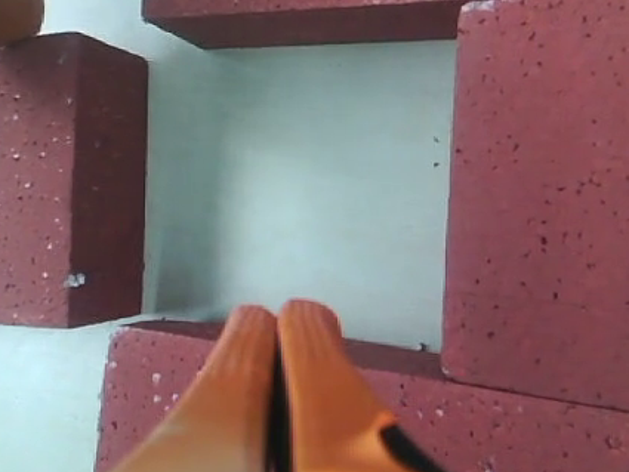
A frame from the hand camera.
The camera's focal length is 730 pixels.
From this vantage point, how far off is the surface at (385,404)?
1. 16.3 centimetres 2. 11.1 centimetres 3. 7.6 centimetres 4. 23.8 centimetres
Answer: 4
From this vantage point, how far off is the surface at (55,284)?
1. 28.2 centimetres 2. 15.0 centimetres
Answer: 1
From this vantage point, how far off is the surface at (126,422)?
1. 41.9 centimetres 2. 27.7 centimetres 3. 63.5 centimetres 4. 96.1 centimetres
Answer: 2
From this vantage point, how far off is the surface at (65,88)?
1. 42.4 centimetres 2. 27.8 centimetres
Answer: 2
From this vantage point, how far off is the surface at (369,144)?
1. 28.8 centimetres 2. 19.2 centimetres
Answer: 1
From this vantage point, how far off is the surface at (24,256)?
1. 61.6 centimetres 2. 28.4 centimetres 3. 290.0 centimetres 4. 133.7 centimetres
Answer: 2
